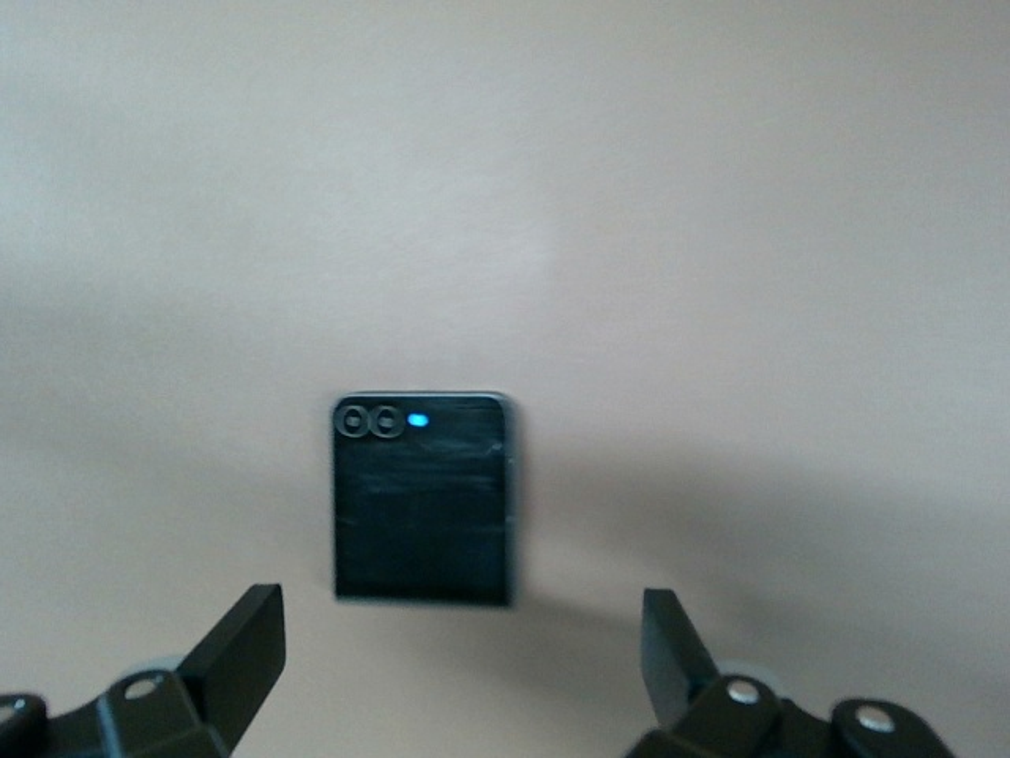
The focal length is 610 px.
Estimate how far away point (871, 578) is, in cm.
23.2
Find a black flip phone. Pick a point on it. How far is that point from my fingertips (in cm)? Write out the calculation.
Where the fingertips would meet: at (468, 604), depth: about 16.4 cm
Black flip phone: at (422, 458), depth: about 24.2 cm
Ahead = object depth - fingertip depth = 24.2 - 16.4 = 7.8 cm
Right of the fingertips: about -2.4 cm
Down from the fingertips: about -2.9 cm
Distance = sqrt(ahead^2 + right^2 + down^2) = sqrt(7.8^2 + (-2.4)^2 + (-2.9)^2) = 8.7 cm
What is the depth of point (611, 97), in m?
0.237
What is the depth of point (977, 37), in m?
0.221
